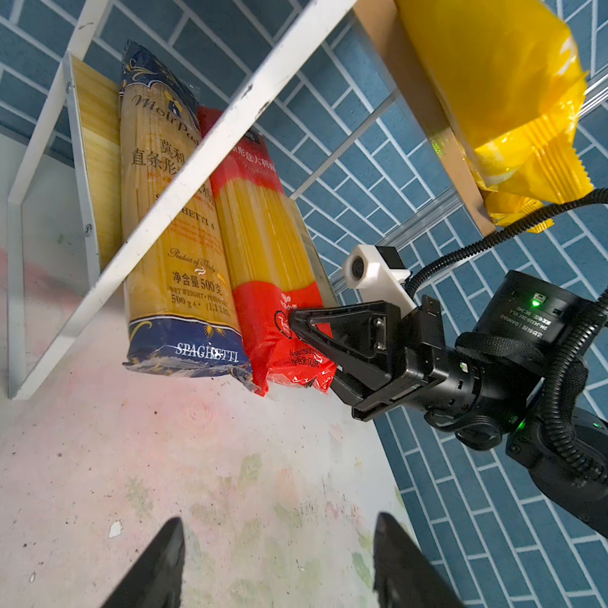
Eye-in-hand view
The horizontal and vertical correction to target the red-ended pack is 0.2 cm left and 0.5 cm up.
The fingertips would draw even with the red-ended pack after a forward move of 19.8 cm.
